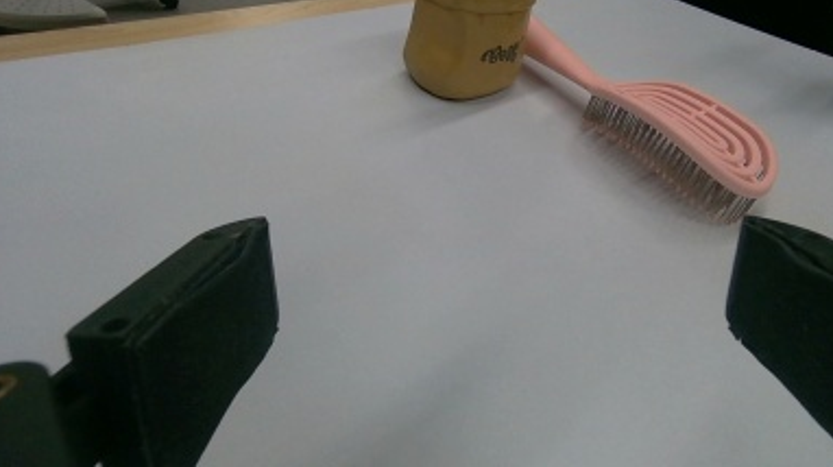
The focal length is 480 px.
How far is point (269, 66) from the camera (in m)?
0.326
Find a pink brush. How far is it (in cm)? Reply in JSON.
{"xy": [687, 134], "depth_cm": 25.6}
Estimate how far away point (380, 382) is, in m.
0.163
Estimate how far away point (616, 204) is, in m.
0.259
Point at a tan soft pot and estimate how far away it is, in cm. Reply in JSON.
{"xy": [463, 49], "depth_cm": 29.6}
